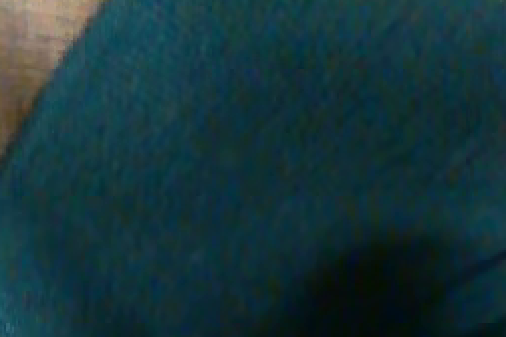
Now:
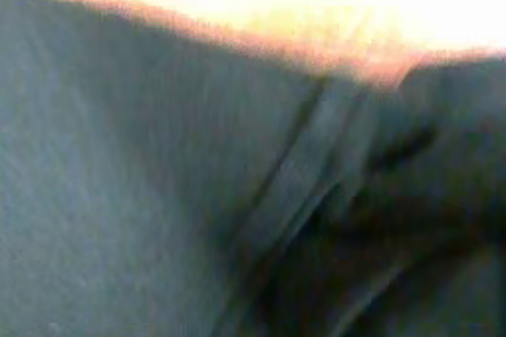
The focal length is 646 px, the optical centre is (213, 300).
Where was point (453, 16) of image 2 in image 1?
out of view
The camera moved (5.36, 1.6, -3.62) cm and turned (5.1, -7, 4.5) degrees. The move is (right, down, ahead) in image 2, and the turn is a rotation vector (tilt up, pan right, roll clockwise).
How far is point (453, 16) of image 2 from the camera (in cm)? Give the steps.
Same point in image 1: out of view, so can't triangulate
Estimated depth ≈ 14.3 cm
